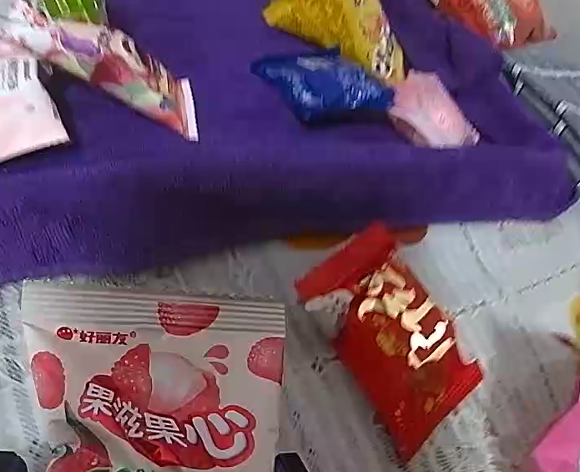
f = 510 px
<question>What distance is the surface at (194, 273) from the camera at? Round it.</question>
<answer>About 0.17 m from the camera.</answer>
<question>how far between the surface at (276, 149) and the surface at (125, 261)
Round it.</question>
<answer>Around 0.06 m, point to point.</answer>
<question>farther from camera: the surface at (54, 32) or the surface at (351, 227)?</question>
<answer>Probably the surface at (351, 227).</answer>
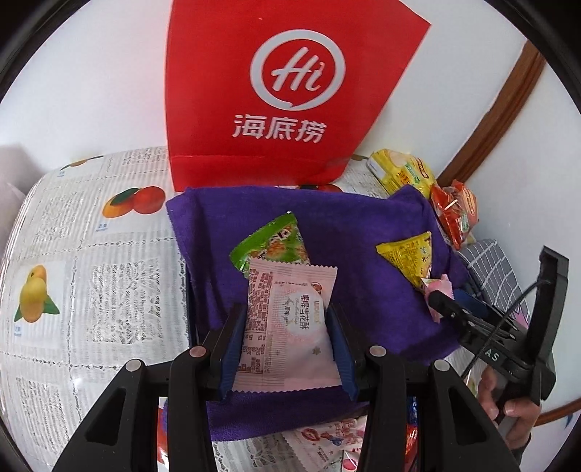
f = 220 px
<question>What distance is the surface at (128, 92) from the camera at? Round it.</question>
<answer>About 0.18 m from the camera.</answer>
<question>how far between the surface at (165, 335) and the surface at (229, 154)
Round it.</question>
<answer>Around 0.18 m, point to point.</answer>
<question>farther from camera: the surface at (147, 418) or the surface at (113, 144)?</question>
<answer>Probably the surface at (113, 144).</answer>
